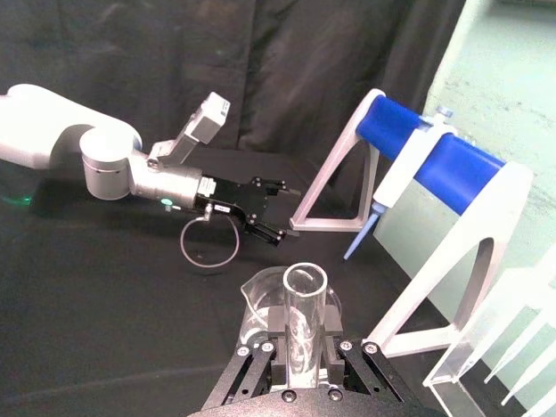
Input: Is the gap between the camera and the point at (140, 24) smaller than 50 centimeters?
Output: no
Input: Work out how far the point at (23, 388) is from the camera's viewpoint. (Unit: cm) Just the number.
Output: 32.8
Input: Quick one: depth of the point at (541, 241) in cm? Just the number.
Output: 69.5
Input: Is the point at (453, 307) or is the point at (156, 274) the farther one from the camera?
Output: point at (453, 307)
Input: Of the point at (191, 110) and the point at (66, 114), which lies nearer to the camera?
Output: point at (66, 114)
